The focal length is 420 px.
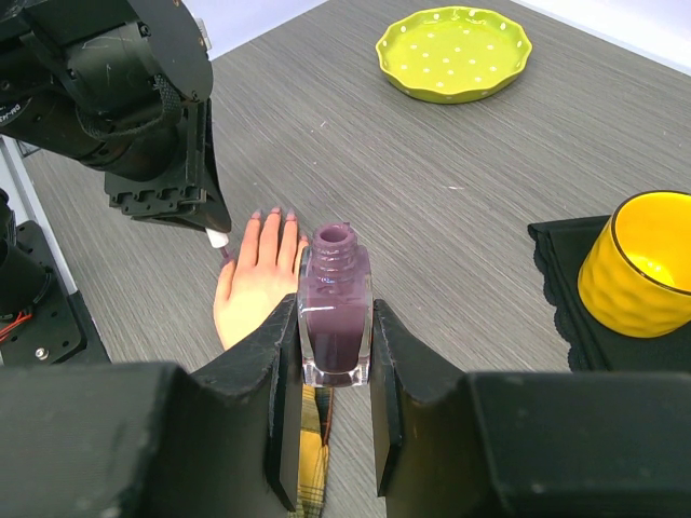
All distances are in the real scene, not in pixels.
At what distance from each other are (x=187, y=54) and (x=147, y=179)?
4.70 inches

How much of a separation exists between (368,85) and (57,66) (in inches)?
16.54

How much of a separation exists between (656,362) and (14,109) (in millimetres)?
444

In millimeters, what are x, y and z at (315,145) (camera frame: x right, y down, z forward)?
(-38, -136, 508)

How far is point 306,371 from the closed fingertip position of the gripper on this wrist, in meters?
0.030

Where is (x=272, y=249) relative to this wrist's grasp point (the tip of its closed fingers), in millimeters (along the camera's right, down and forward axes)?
(-68, -26, 255)

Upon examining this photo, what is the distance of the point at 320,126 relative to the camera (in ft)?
1.723

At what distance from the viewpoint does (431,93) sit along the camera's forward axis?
504 mm

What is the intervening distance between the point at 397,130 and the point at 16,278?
1.387ft

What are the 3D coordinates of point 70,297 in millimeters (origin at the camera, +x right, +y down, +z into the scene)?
(-284, 40, 430)

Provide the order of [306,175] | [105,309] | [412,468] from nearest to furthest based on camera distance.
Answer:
[412,468] < [105,309] < [306,175]

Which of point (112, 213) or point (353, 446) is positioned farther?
point (112, 213)

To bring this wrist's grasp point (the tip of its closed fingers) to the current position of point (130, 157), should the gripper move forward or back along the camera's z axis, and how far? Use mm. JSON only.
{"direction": "forward", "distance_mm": 121}

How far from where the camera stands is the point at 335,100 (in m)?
0.549

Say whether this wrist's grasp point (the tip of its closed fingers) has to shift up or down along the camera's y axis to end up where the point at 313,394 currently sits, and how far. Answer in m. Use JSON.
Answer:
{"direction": "down", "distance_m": 0.089}

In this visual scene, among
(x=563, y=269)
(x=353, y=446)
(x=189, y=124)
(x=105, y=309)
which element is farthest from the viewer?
(x=105, y=309)

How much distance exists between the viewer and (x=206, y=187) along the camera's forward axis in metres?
0.346

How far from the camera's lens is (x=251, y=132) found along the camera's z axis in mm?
536

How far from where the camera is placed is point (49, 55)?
192mm

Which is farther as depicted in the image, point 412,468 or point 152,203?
point 152,203

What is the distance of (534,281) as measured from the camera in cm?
37.9

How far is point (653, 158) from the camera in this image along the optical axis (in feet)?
1.436

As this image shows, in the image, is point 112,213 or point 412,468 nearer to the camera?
point 412,468

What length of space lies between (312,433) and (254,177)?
11.72 inches

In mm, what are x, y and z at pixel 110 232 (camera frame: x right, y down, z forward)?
(-266, -29, 472)

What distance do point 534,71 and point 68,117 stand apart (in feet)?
1.711

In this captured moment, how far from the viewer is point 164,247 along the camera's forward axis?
452 mm
